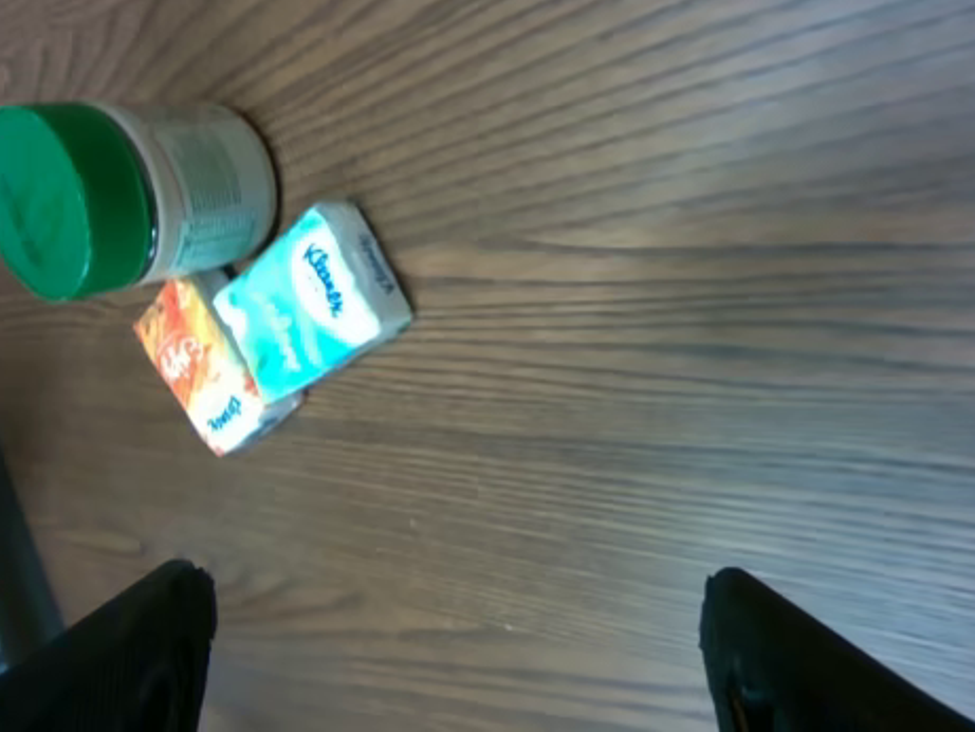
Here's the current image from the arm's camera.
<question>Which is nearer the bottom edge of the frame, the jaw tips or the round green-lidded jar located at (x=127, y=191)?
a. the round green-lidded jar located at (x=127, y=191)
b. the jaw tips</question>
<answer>b.</answer>
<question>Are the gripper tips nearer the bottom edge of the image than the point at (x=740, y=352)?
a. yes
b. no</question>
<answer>a.</answer>
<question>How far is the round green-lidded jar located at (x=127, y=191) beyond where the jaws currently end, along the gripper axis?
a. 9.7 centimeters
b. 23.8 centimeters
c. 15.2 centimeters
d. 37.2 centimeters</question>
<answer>c.</answer>
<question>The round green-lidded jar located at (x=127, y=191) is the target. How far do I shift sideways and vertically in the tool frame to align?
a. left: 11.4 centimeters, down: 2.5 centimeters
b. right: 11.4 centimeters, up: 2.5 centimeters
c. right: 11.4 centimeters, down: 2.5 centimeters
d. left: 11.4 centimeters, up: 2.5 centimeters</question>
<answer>d.</answer>
